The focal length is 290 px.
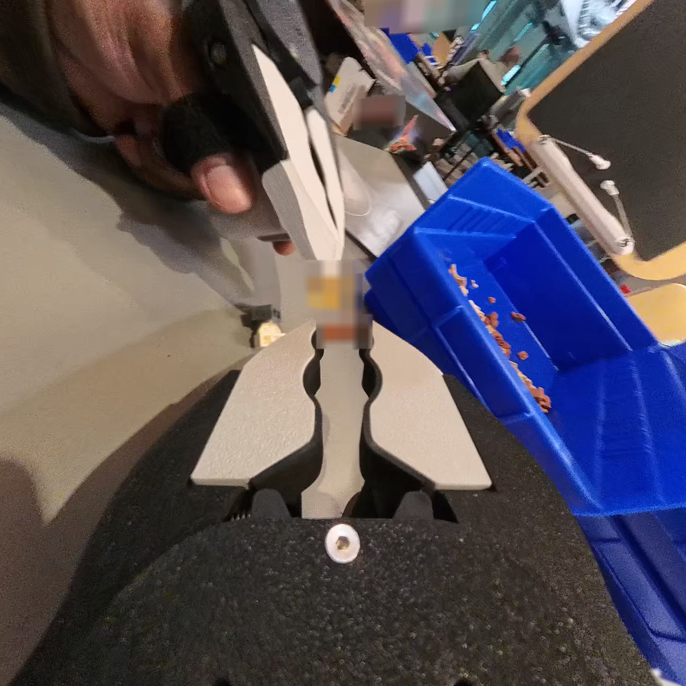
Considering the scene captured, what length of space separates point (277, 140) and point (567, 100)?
1.778ft

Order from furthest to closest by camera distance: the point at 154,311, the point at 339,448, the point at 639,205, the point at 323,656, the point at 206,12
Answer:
the point at 639,205 > the point at 339,448 > the point at 154,311 > the point at 206,12 > the point at 323,656

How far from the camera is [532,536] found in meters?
0.055

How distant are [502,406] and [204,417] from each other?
174 millimetres

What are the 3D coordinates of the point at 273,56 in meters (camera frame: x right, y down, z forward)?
(-0.029, -0.121, 0.122)

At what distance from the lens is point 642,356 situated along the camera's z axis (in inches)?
12.60

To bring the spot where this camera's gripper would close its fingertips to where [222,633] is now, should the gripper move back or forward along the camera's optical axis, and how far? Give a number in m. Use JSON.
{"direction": "back", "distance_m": 0.104}

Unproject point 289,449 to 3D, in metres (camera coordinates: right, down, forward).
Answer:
(-0.013, 0.026, 0.069)

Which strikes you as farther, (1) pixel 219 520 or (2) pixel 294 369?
(2) pixel 294 369

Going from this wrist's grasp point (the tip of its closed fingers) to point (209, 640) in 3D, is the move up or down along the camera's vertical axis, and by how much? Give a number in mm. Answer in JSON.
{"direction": "down", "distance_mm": 50}

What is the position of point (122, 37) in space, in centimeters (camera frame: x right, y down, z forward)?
(-8.3, -11.5, 10.9)

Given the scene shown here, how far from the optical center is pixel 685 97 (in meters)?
0.366

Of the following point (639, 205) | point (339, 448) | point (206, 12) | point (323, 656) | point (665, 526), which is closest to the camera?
point (323, 656)

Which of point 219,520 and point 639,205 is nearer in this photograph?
point 219,520

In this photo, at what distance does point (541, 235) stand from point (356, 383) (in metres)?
0.340

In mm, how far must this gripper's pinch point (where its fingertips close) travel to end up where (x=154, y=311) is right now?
96

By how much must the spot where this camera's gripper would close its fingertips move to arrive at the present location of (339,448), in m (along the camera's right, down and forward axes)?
(-0.002, 0.072, 0.028)

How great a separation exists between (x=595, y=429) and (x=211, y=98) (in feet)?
1.060

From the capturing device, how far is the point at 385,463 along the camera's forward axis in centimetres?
6.9

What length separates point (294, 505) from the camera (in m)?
0.141

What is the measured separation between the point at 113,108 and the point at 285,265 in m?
0.118

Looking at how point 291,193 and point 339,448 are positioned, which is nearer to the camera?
point 291,193

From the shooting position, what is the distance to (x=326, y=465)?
162 millimetres

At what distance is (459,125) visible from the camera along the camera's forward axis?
121.81 inches

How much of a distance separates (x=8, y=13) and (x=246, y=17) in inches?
3.78

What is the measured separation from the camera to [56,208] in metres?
0.142

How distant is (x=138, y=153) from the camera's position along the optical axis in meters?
0.154
